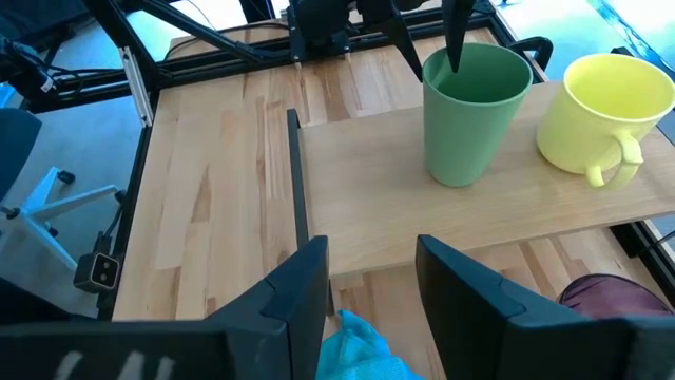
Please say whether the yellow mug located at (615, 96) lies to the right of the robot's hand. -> Yes.
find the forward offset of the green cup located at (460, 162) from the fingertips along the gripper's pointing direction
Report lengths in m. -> That'd be 0.222 metres.
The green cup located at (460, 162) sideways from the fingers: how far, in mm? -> Best guess: 101 millimetres right.
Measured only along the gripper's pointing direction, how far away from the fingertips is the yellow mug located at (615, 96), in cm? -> Something like 25.1 centimetres.
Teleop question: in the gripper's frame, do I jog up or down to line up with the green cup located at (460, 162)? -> It's down.
